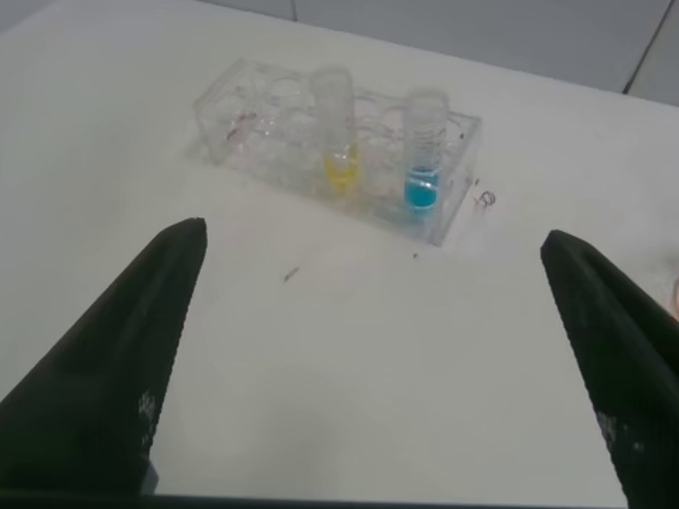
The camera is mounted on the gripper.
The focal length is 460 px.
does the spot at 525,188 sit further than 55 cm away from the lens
No.
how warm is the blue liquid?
can't tell from a photo
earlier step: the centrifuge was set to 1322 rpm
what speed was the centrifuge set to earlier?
it was set to 1322 rpm.
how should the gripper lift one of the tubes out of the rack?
grip gently, lift straight up
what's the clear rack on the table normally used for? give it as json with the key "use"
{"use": "holding tubes upright"}
